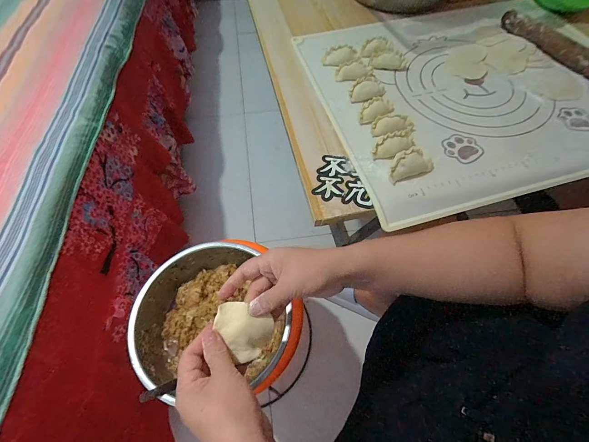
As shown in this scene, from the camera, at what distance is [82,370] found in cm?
41.9

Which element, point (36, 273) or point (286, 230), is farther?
point (286, 230)

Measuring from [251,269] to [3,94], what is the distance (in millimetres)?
543

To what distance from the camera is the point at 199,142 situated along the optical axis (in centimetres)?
109.0

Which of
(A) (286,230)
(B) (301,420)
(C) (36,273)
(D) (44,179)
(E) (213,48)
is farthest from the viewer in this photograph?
(E) (213,48)

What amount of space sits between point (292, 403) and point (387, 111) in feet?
2.291

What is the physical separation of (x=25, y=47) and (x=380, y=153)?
0.698 meters

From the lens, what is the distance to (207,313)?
454 mm

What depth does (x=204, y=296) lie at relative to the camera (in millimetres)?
470

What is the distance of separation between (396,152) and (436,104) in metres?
0.127

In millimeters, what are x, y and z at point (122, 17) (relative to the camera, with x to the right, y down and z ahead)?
(-413, -488, 683)

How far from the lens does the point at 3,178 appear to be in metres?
0.403

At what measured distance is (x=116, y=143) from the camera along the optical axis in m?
0.581

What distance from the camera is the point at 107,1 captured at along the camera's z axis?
67.1cm

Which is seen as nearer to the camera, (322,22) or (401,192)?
(401,192)

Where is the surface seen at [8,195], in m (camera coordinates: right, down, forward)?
(-0.393, -0.035, 0.392)

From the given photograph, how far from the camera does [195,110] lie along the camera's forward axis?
1.180 metres

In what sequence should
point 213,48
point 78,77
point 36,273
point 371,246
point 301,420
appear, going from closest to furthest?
point 371,246, point 36,273, point 78,77, point 301,420, point 213,48

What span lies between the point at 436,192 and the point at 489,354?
0.221m

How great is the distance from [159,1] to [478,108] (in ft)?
3.546

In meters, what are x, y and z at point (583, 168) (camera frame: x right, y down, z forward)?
(0.366, -0.067, 0.361)

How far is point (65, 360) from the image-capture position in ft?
1.298

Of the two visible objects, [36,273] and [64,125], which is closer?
[36,273]
